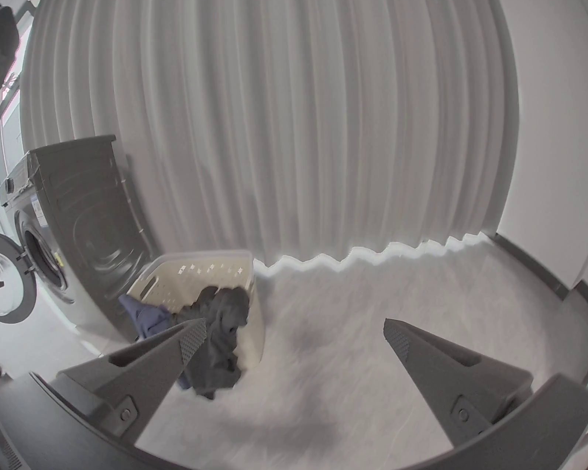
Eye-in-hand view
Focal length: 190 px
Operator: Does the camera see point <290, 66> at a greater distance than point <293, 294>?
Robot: No
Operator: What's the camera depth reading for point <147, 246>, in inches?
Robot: 31.8 inches
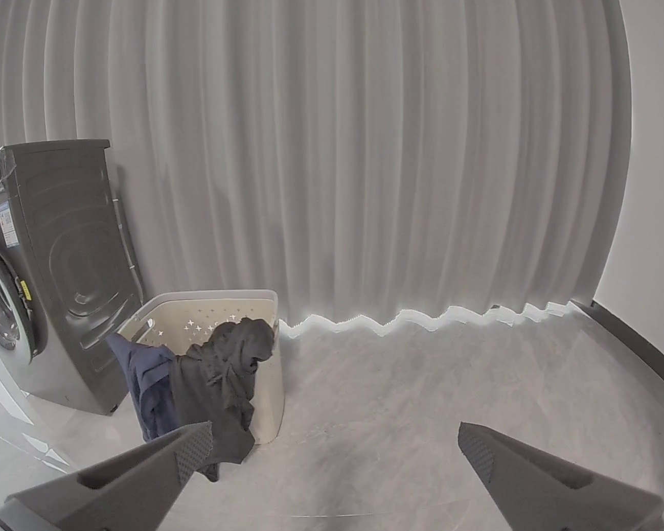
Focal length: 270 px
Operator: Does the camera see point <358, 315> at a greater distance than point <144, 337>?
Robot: Yes
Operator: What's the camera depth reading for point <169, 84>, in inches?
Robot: 29.8 inches
